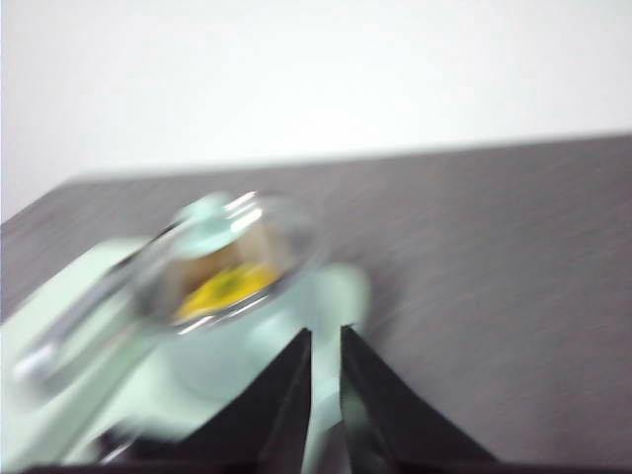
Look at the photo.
Is the pumpkin located at (229, 284) at less than 0.21 m from the camera? (yes/no) no
So how far away from us is pixel (157, 128) in this picture, in meters? Reply in plain English. 0.886 m.
What's the depth of pixel (268, 38) in this frame, in meters? Reply in plain English. About 0.727 m.
